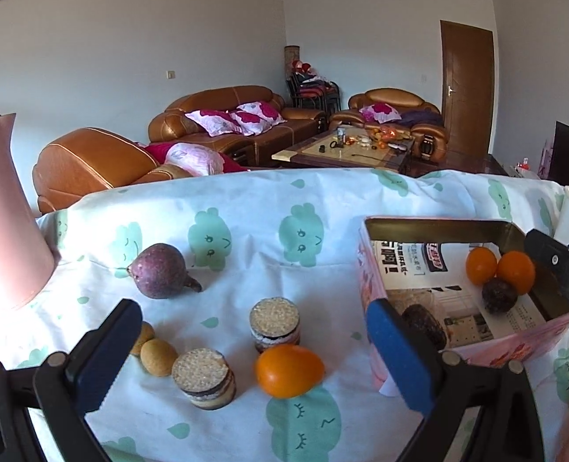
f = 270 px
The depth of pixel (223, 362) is 5.5 inches.
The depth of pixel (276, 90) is 152.4 inches.
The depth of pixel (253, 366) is 6.5 inches.
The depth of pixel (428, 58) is 119.7 inches.
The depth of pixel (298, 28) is 141.9 inches.
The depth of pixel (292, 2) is 132.6 inches.
